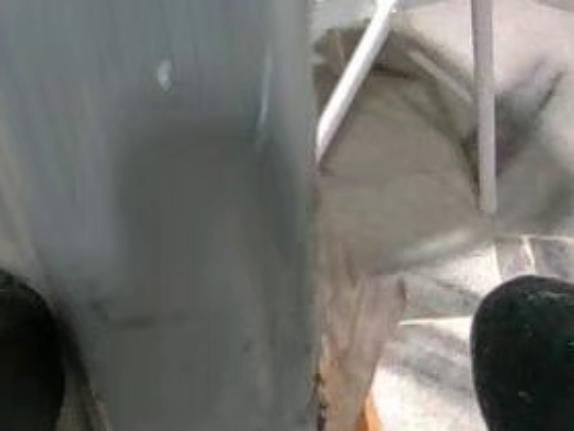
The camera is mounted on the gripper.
### depth check: point <15, 66> vs point <507, 144>, which is farther
point <507, 144>

### I want the one farther from the camera, the fridge door near <146, 152> or point <437, 331>.
point <437, 331>

### Quick one: depth of point <103, 118>? In millimeters, please.
89 millimeters

### From where this photo was taken, how far away is point <119, 374>? In millimeters, please.
100 millimeters

### Based on this photo, what's the distance between the fridge door near <146, 152> and point <507, 144>? In millimeters, please.
1159 millimeters

